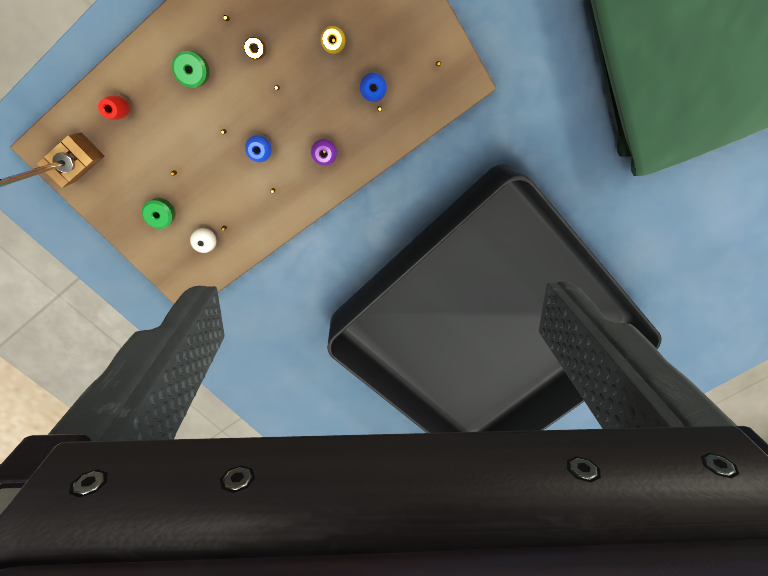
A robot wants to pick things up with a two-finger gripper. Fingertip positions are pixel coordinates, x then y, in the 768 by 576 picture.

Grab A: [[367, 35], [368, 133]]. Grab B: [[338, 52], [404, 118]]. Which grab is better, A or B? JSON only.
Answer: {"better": "A", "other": "blocked"}

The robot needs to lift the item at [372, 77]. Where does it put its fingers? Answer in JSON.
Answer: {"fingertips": [[344, 85], [400, 87]]}

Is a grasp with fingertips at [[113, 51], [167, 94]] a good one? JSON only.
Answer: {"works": false, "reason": "misses"}

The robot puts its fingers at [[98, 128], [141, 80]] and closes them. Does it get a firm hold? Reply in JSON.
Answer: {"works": true}

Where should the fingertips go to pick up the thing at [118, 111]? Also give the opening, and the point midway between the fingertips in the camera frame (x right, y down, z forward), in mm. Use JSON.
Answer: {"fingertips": [[109, 77], [132, 133]], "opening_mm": 38, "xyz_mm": [-188, -131, 338]}

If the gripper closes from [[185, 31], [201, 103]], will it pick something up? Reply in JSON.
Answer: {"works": true}

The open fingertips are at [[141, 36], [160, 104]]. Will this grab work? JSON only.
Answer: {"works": false, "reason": "misses"}

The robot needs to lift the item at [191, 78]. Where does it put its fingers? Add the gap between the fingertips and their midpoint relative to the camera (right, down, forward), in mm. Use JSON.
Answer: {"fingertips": [[185, 33], [199, 102]], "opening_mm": 44, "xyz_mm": [-135, -154, 332]}

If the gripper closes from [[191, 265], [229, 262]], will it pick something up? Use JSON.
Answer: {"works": false, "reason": "misses"}

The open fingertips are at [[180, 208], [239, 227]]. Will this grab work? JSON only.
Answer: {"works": false, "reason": "slips"}

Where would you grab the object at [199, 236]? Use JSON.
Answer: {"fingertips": [[184, 220], [227, 253]]}

